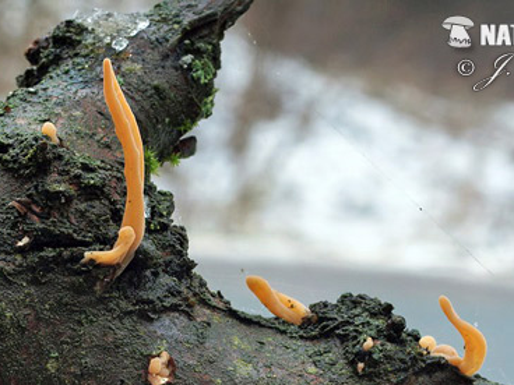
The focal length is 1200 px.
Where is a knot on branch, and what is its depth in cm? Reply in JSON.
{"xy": [368, 334], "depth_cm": 17.7}
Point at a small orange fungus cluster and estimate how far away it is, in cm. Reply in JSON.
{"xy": [131, 179], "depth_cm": 16.3}
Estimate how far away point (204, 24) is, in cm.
19.5
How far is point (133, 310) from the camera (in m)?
0.167
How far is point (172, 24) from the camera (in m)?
0.194
